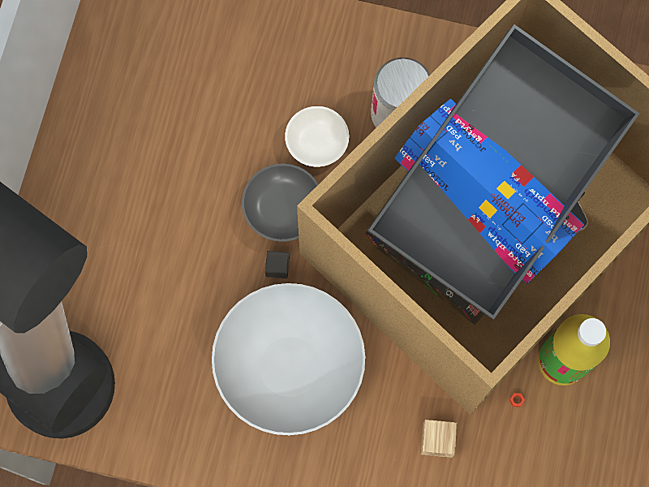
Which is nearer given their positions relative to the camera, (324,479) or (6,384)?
(6,384)

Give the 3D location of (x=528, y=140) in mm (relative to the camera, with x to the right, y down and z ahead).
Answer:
(238, -120, 1534)

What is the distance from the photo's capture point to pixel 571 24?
156.3cm

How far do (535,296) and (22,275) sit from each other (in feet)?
2.50

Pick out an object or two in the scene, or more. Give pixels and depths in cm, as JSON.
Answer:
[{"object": "box", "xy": [491, 191], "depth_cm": 149.2}, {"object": "bin", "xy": [537, 134], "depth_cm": 153.4}]

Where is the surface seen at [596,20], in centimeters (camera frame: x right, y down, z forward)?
(52.6, -43.1, 254.7)

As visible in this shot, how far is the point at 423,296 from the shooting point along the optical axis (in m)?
1.70

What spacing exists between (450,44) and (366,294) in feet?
1.34

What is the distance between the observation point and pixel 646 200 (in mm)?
1728

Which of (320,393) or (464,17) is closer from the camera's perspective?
(320,393)

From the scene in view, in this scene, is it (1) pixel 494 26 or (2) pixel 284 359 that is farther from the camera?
(2) pixel 284 359

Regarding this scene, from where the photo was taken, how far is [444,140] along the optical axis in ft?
4.94

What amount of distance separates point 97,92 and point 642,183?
73.5 cm

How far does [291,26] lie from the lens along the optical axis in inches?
70.64

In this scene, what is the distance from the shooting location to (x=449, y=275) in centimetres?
153.5

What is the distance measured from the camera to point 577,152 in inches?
60.41

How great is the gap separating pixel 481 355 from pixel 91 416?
49.5 centimetres

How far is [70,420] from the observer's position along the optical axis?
1.57 m
